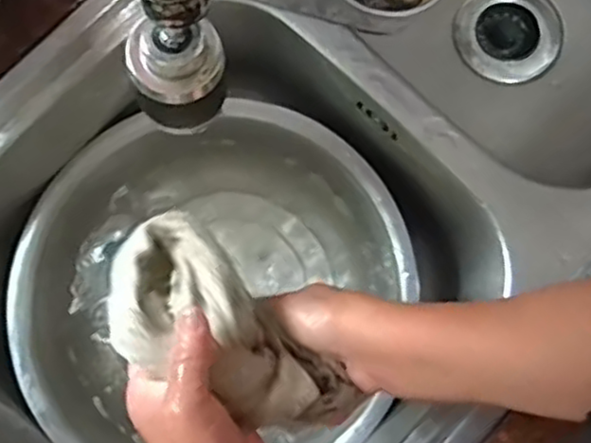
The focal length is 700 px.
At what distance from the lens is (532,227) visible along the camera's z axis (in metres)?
0.51

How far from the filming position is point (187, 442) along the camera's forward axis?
1.224ft

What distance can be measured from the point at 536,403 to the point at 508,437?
125 mm

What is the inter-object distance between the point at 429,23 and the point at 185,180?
0.29 metres

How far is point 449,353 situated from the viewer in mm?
386

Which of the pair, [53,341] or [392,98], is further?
[53,341]

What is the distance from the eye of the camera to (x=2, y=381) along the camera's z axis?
597mm

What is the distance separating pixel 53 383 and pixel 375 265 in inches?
11.79

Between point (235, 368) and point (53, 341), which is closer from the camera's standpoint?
point (235, 368)

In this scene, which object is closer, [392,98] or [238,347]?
[238,347]

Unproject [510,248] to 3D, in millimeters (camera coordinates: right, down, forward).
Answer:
(158, 19, 513)

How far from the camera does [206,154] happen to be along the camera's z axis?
2.256 ft

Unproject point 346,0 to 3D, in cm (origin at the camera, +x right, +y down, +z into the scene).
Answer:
(4.0, -17.3, 54.0)

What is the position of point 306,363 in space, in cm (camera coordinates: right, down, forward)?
(0.7, 8.9, 45.5)

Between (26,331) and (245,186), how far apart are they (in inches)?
9.36

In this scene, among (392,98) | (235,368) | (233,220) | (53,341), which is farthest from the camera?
(233,220)

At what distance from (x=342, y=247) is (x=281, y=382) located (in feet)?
0.91

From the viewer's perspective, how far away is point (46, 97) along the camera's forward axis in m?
0.56

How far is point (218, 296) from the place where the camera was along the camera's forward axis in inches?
16.32

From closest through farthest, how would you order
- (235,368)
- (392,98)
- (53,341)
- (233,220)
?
(235,368) < (392,98) < (53,341) < (233,220)

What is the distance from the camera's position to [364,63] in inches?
21.27

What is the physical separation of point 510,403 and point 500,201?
0.18m

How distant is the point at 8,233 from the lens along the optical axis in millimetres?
604
